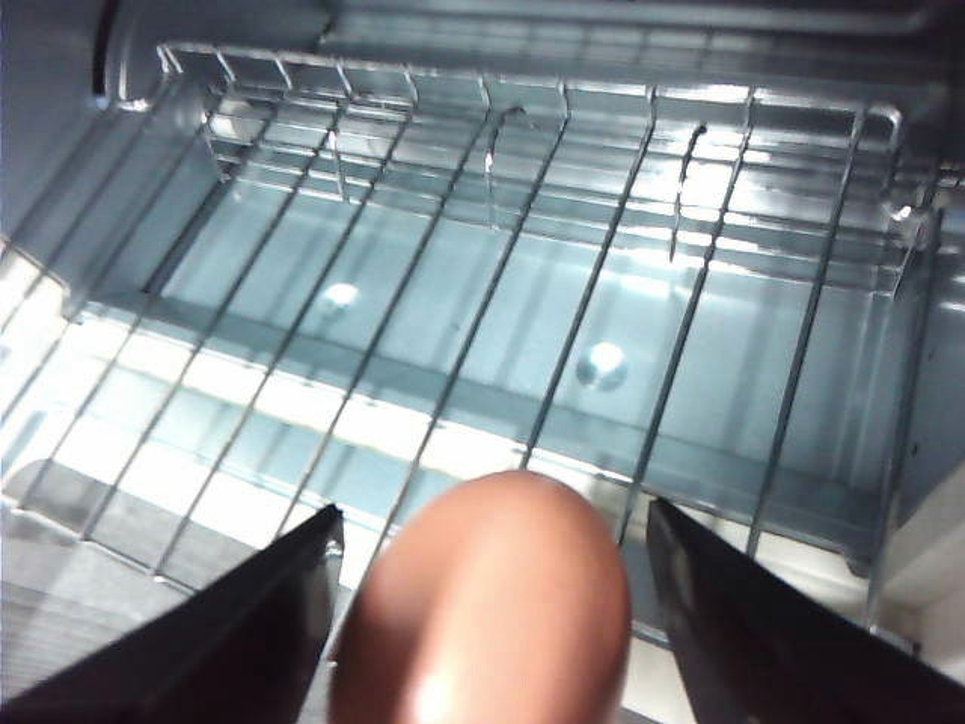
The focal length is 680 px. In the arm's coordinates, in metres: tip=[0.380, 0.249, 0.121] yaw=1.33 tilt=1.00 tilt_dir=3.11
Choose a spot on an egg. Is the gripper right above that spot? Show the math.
Egg: pixel (483, 605)
Going straight down, the gripper lands at: (500, 523)
Gap right in the picture ≈ 0.004 m
Gap up in the picture ≈ -0.020 m
Picture right, in the arm's axes = (cos(yaw), sin(yaw)) = (cos(1.33), sin(1.33)) = (0.238, 0.971)
Picture up, in the arm's axes = (-sin(yaw), cos(yaw)) = (-0.971, 0.238)
Move = gap right * picture right + gap up * picture up = 0.004 * (0.238, 0.971) + (-0.020) * (-0.971, 0.238) = (0.020, -0.001) m
Goal = tip + move = (0.380, 0.249) + (0.020, -0.001) = (0.400, 0.248) m
Distance to move = sqrt(0.020^2 + (-0.001)^2) = 0.02002 m
Lined up (within 0.02 m)? 0.02002 >= 0.02, so no
